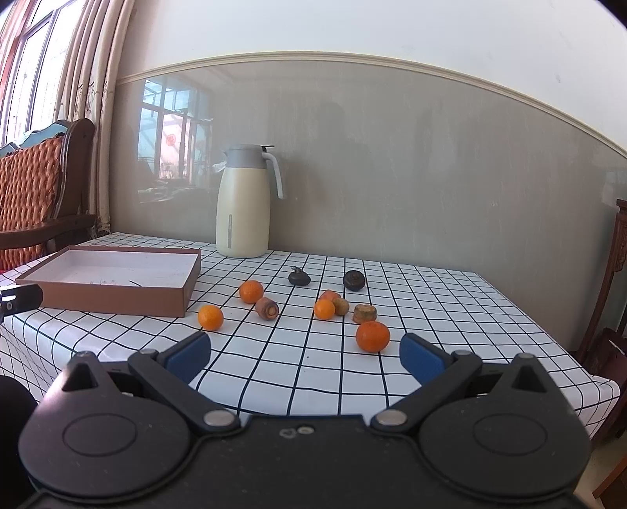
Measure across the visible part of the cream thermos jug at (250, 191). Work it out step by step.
Physical size ~ 26.9 cm
Opposite edges: (246, 257), (253, 145)
Size in pixels = sqrt((253 - 246)**2 + (257 - 145)**2) = 112 px
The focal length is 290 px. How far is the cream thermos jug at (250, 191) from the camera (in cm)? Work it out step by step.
Distance from the camera = focal length * physical size / size in pixels = 290 * 26.9 / 112 = 69.7 cm
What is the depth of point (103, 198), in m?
0.821
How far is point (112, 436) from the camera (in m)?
0.042
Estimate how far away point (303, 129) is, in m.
0.726
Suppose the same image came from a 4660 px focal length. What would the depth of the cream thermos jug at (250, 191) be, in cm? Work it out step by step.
Distance from the camera = focal length * physical size / size in pixels = 4660 * 26.9 / 112 = 1119.2 cm
